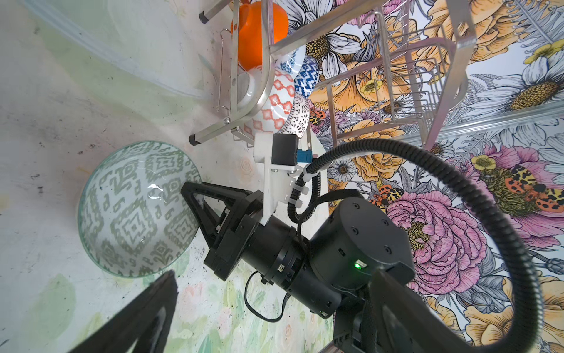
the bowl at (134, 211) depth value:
8.3 inches
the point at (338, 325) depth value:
7.6 inches
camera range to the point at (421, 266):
27.8 inches
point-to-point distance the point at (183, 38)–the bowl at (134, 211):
10.5 inches
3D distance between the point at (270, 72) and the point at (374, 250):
8.2 inches
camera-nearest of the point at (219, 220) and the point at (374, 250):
the point at (374, 250)
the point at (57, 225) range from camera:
6.7 inches
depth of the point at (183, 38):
12.8 inches
